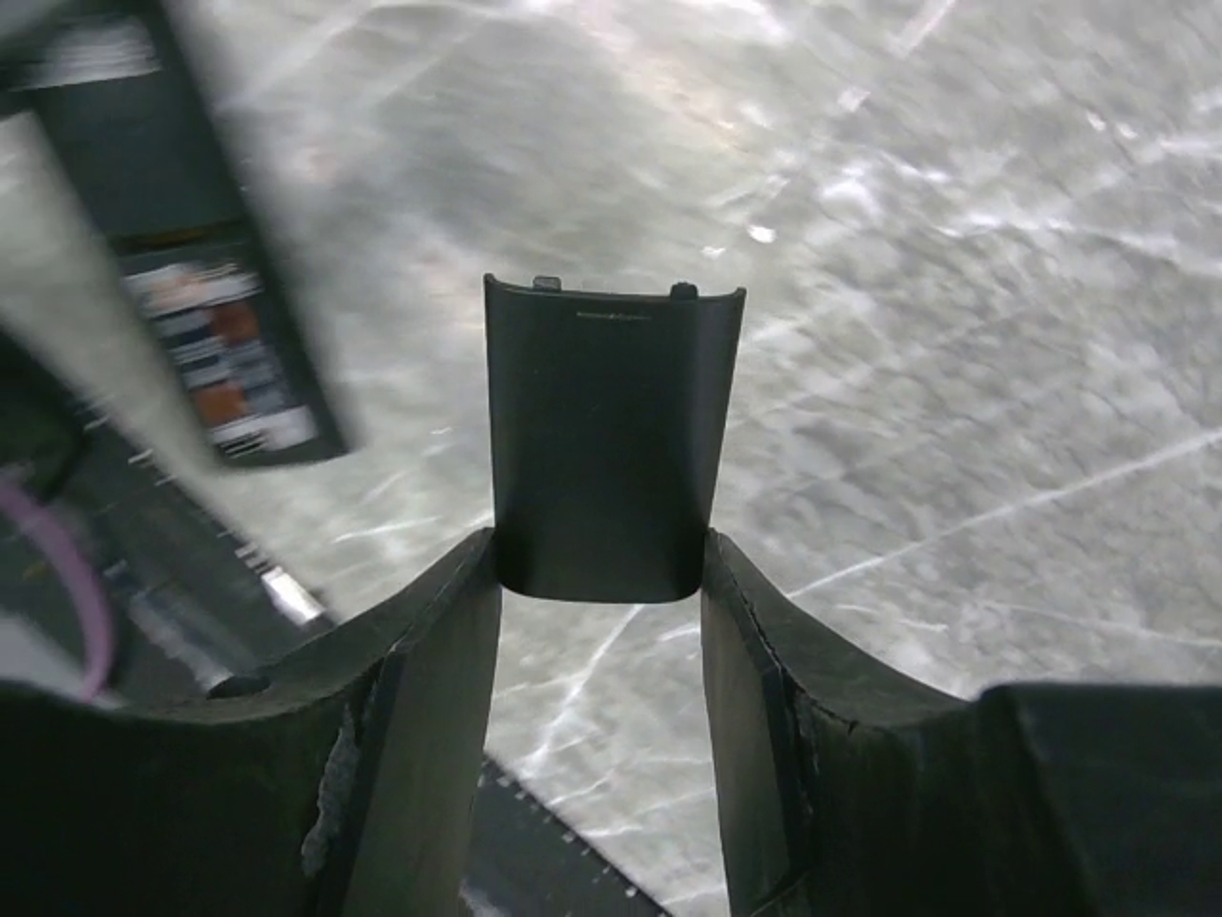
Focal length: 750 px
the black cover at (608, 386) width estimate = 3.9cm
